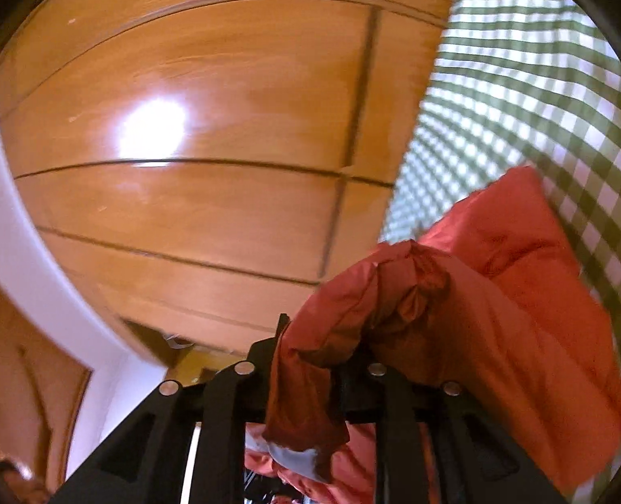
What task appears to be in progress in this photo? The gripper appears to be handling a piece of fabric, possibly to fold or move it.
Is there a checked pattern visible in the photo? Yes, a checked pattern is visible.
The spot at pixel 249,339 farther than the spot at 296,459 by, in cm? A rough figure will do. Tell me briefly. About 106 centimeters further away.
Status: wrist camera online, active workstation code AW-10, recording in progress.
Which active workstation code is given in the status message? The active workstation code is AW-10.
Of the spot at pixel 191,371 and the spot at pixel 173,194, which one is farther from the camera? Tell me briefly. Probably the spot at pixel 191,371.
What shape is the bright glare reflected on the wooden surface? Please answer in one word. Round
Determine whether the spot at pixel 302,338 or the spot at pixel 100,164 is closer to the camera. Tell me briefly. Closer: the spot at pixel 302,338
